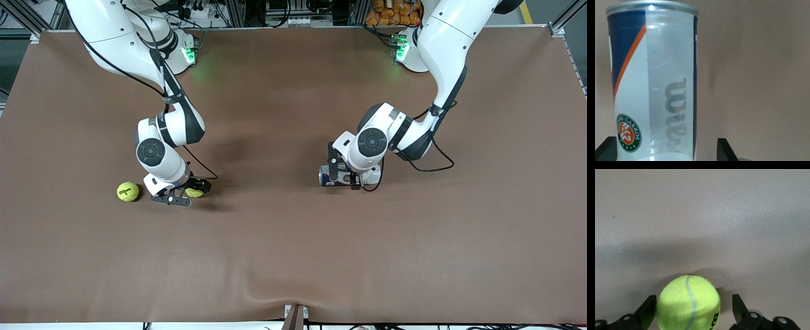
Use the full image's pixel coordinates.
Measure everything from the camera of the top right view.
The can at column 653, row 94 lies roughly 0.071 m from the fingertips.
